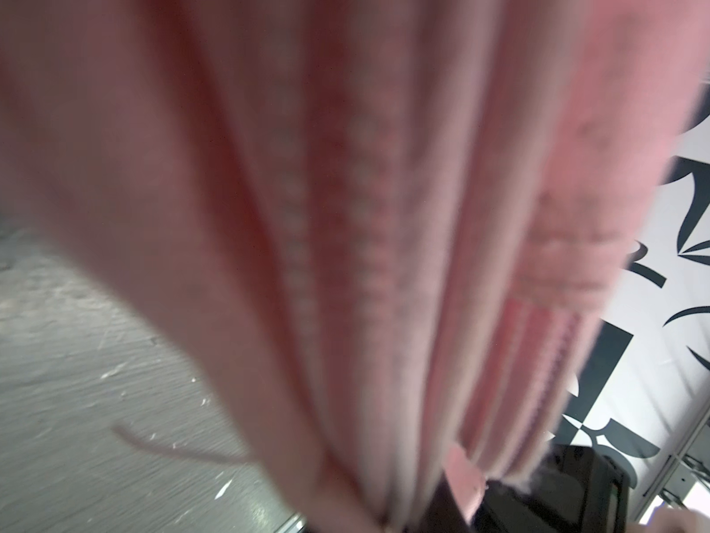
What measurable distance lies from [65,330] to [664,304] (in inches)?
31.93

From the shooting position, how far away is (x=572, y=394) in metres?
0.616

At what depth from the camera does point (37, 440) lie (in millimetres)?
107

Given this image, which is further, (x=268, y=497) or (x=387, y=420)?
(x=268, y=497)

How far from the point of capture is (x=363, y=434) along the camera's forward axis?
7.1cm

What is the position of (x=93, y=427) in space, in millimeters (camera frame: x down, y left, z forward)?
(54, 94, 120)

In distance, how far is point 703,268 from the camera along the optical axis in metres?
0.495

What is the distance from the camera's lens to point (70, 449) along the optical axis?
11.7 cm

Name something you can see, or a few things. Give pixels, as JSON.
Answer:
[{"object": "pink cloth", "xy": [360, 231]}]

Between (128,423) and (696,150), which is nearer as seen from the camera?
(128,423)

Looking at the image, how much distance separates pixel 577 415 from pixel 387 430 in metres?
0.768

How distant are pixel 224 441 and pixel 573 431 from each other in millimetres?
741

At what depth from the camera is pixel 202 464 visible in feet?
0.576

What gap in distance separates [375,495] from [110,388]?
107 millimetres

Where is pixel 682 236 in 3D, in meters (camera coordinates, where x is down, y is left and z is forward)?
(-0.052, -0.625, 0.510)

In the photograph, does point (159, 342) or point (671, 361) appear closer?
point (159, 342)

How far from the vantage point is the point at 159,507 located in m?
0.165

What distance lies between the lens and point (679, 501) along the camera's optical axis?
49.9 cm
